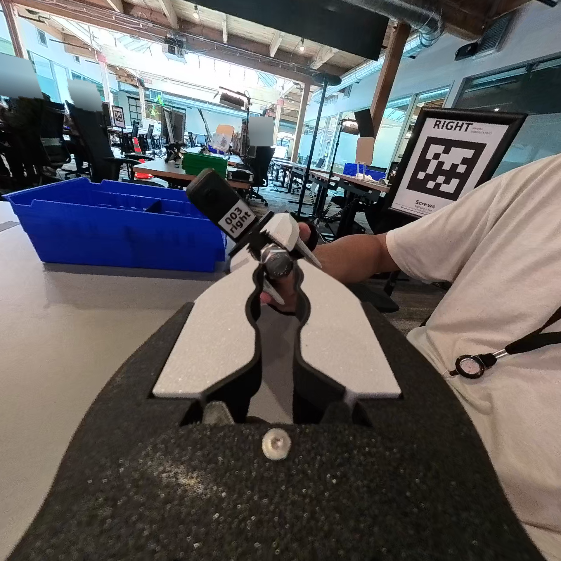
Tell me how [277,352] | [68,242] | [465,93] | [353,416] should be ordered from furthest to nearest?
[465,93], [68,242], [277,352], [353,416]

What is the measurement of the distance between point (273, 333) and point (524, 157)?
460.2 cm

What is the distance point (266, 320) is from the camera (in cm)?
34.2

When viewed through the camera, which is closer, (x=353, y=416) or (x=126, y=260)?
(x=353, y=416)

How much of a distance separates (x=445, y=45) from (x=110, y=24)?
629.6 cm

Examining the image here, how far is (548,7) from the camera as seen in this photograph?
266.1 centimetres

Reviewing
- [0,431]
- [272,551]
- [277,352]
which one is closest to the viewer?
[272,551]

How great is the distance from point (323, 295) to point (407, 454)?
2.34 inches

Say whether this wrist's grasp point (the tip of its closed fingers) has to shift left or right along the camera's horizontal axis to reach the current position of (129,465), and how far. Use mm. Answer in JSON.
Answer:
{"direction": "left", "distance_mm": 28}

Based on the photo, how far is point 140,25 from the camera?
4.871 metres

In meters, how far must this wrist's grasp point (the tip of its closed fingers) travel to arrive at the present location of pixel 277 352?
0.178

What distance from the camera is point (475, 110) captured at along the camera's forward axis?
0.620m

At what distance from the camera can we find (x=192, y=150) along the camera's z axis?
258.2cm

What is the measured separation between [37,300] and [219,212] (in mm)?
263

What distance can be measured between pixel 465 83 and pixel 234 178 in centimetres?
434.8

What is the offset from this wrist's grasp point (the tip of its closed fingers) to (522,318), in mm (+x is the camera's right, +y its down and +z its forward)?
(320, 59, 166)

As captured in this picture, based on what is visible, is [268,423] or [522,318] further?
[522,318]

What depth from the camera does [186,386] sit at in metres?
0.064

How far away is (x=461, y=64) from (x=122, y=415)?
5.535 meters

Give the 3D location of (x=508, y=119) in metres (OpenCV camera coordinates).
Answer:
(0.565, -0.398, 0.583)

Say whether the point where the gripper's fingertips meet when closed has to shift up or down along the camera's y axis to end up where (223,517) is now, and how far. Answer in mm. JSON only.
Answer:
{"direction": "down", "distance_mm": 50}

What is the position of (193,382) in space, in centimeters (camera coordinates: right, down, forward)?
(-2.4, 2.8, 6.5)

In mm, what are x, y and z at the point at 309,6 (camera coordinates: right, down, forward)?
(369, -3518, 3020)

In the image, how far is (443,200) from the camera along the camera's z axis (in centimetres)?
71.7

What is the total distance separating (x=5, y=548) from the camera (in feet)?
0.426

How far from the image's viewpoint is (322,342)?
0.077 m

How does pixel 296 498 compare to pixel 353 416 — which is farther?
pixel 353 416
